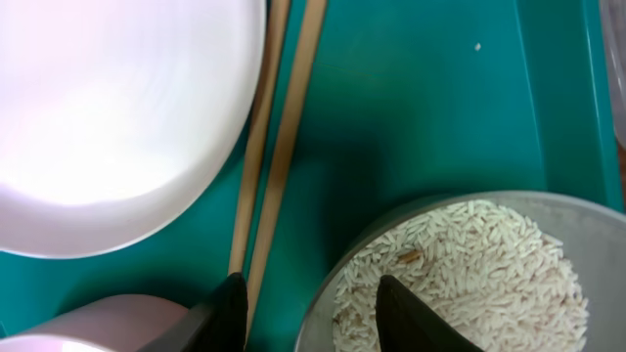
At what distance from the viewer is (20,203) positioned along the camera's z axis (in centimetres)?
14.0

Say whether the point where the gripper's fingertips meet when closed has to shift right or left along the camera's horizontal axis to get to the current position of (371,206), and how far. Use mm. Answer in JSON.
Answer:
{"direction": "right", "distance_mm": 26}

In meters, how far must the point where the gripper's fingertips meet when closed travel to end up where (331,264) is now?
0.04

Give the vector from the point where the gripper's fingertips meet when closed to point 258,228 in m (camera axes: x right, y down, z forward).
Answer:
(-0.022, -0.012, 0.043)

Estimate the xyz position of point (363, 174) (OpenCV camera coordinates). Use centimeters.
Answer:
(2.2, 0.0, 13.1)

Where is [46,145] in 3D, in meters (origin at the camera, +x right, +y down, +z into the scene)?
(-0.118, -0.013, 0.141)

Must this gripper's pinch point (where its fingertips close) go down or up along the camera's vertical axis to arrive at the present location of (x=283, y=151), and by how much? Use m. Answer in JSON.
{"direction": "up", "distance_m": 0.045}

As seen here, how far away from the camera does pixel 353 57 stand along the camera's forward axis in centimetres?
12.4

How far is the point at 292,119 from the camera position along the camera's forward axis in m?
0.13

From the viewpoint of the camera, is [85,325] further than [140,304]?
No

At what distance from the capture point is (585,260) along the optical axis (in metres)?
0.12

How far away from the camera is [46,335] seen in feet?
0.34

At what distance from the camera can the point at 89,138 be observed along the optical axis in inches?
5.45

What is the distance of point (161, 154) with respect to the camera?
0.14 m

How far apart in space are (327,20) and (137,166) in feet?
0.33

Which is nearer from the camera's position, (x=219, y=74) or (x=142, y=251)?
(x=219, y=74)

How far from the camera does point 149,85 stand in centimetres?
13.2

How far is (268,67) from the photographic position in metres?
0.12

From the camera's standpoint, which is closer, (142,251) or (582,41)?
(582,41)

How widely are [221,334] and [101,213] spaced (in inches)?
3.87

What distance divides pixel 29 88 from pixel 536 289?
229mm

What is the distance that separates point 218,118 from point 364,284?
88mm

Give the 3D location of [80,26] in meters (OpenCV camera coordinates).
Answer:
(-0.096, -0.062, 0.132)

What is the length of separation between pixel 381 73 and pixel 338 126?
1.04 inches

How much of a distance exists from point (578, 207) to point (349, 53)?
100mm
